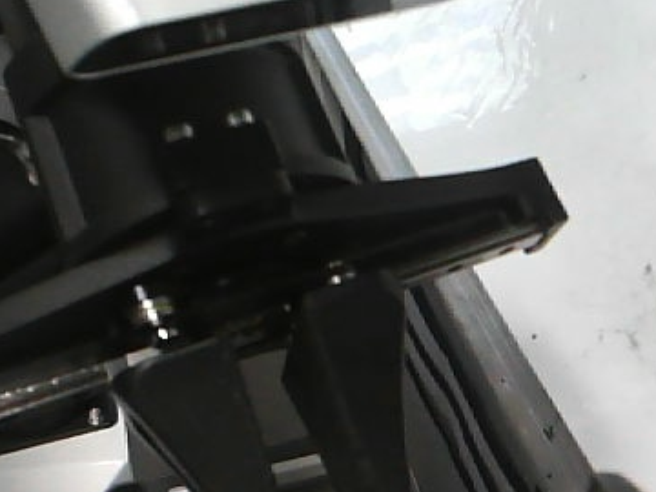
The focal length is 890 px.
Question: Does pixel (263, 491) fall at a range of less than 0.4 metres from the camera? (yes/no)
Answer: Yes.

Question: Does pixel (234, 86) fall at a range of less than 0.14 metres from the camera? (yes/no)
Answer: No.

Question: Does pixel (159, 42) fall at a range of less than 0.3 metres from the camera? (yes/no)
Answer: Yes.

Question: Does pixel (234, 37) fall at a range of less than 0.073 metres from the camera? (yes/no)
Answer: No.

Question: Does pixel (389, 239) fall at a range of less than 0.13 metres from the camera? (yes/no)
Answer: No.

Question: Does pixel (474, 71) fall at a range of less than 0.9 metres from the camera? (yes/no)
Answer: Yes.

